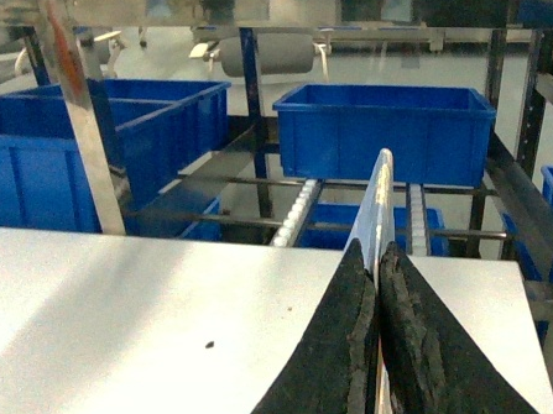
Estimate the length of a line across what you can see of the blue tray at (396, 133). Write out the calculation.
True span ≈ 44.4 cm
Endpoints: (279, 127), (487, 138)
Apparent span = √((487 − 279)² + (138 − 127)²) = 208 px
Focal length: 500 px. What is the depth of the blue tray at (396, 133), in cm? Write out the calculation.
Distance from the camera = focal length × true span / apparent span = 500 × 44.4 / 208 = 106.7 cm
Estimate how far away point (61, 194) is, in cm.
79.1
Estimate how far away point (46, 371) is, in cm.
51.9
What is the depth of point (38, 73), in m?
1.454
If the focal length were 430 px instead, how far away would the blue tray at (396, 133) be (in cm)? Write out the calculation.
Distance from the camera = focal length × true span / apparent span = 430 × 44.4 / 208 = 91.8 cm
